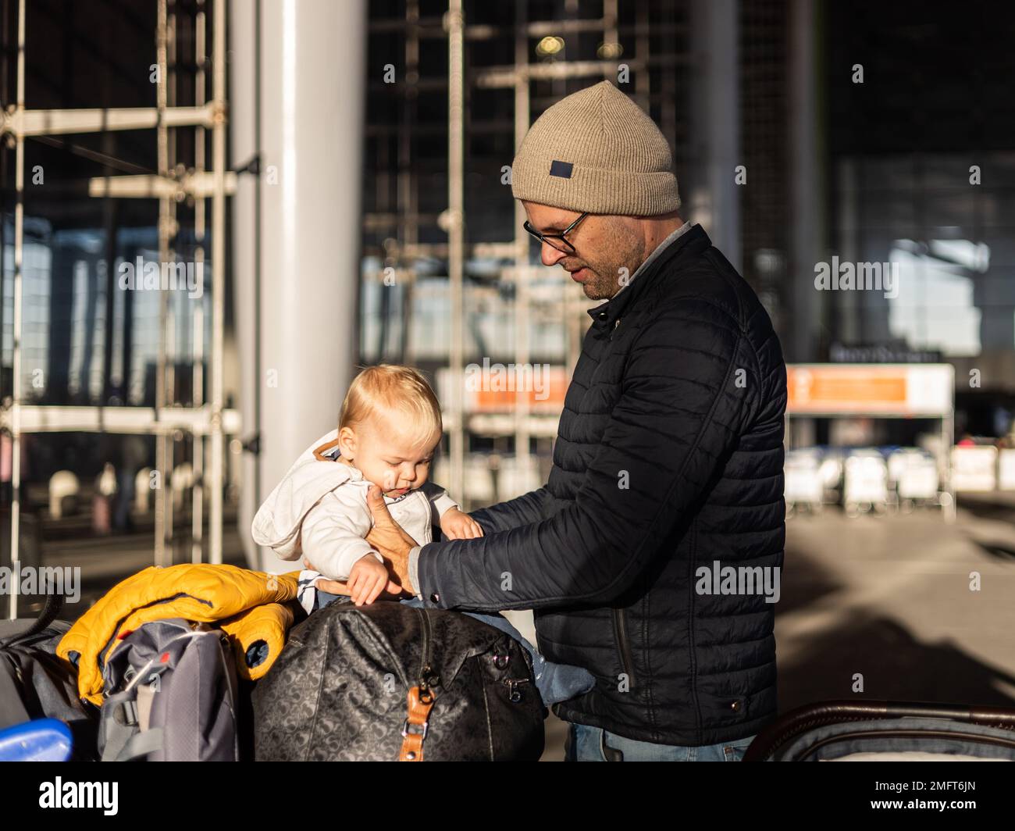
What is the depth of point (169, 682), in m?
1.943
